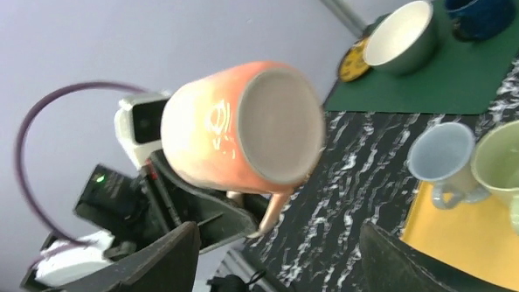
Operator: Distance, please: fingertips to the yellow tray @ 473,237.
Robot: 393 mm.
Operator: What's the lateral misalignment of the pink mug @ 243,128 relative to the jaws?
Robot: Left 20 mm.
Operator: Which way should I jog the tool to line it up with the green mug @ 515,160, left or right?
Robot: Right.
Operator: Tell me how much farther the gripper must advance to line up with the pink mug @ 243,128.
Robot: 66 mm.
Operator: how far do the fingers have to go forward to get to the green mug @ 515,160
Robot: 207 mm.
